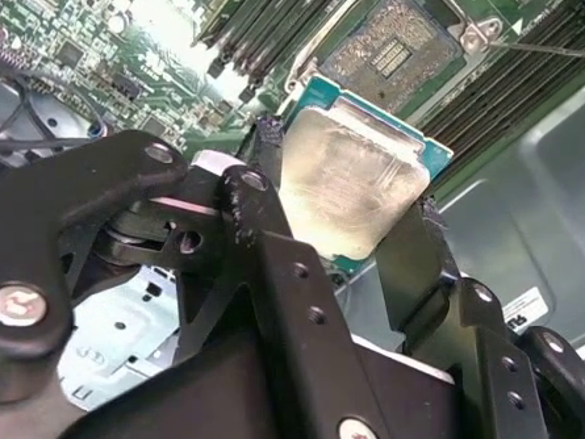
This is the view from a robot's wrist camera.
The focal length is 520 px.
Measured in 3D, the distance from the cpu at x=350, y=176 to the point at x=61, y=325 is 95 millimeters.
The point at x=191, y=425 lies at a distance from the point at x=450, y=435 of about 41 millimeters.
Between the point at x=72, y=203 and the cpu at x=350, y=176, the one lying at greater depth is the cpu at x=350, y=176.
